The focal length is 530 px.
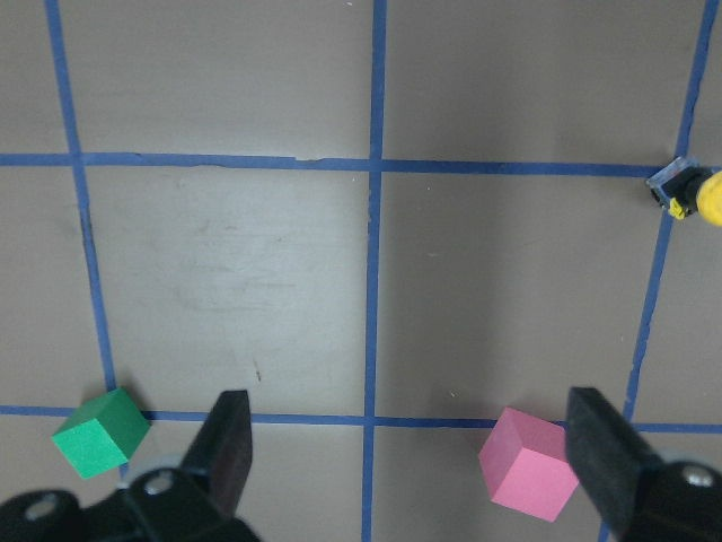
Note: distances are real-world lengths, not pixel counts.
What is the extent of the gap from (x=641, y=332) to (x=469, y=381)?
0.506 feet

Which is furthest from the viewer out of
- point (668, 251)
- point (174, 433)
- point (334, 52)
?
point (174, 433)

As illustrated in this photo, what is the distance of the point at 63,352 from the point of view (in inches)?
18.52

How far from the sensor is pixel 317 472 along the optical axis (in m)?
0.508

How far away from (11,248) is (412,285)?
0.337 metres

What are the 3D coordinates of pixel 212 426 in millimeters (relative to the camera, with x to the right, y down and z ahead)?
(-36, 36, 121)

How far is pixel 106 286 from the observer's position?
45.0cm

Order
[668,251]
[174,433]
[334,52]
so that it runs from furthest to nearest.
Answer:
[174,433], [668,251], [334,52]

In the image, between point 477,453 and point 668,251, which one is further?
point 477,453

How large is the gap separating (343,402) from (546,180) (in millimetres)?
262

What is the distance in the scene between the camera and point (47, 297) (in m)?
0.453

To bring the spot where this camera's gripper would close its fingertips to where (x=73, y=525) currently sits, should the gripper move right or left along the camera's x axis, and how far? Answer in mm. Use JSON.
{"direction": "left", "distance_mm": 64}

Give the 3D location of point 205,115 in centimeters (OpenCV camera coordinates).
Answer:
(-12.6, -11.8, 40.5)

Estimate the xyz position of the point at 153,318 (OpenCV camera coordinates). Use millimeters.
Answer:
(-188, 43, 459)

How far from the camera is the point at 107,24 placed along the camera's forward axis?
384mm

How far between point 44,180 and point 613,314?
484mm

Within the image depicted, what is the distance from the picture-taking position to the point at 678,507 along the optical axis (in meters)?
0.088

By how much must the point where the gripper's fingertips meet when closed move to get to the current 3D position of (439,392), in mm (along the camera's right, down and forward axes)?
(51, 73, 320)

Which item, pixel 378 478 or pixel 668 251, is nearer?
pixel 668 251

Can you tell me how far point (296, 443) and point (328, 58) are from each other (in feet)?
1.116

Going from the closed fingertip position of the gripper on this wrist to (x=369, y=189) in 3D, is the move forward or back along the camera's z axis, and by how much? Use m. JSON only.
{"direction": "forward", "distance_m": 0.263}

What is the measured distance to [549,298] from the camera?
0.450 meters

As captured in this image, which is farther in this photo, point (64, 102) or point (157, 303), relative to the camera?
point (157, 303)

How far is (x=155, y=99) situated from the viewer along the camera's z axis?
401mm

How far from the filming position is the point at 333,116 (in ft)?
1.327

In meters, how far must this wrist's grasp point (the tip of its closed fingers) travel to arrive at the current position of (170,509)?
0.083

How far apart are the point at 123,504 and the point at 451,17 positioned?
1.243 feet
